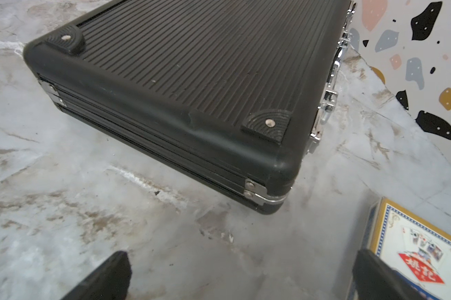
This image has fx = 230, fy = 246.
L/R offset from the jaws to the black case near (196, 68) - Left: 0.034 m
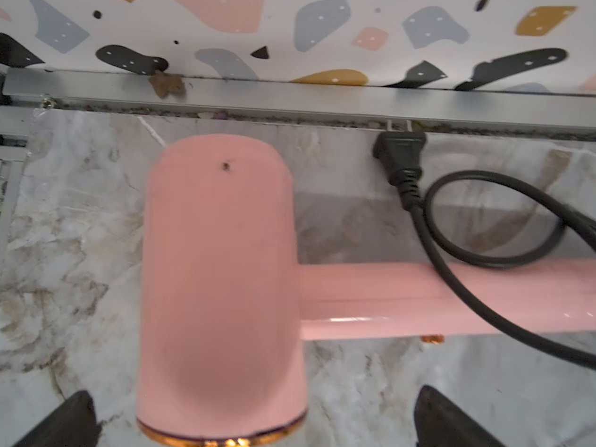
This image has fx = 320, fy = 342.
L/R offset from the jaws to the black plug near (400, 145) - Right: 0.084 m
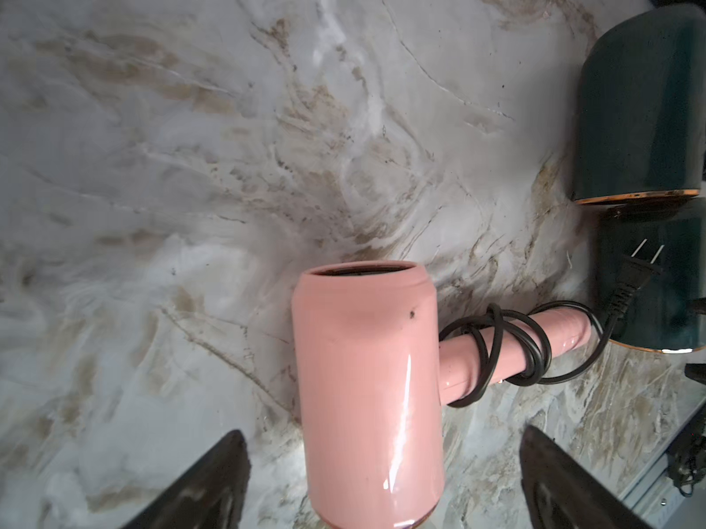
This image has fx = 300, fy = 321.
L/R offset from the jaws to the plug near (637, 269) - Right: 0.200 m
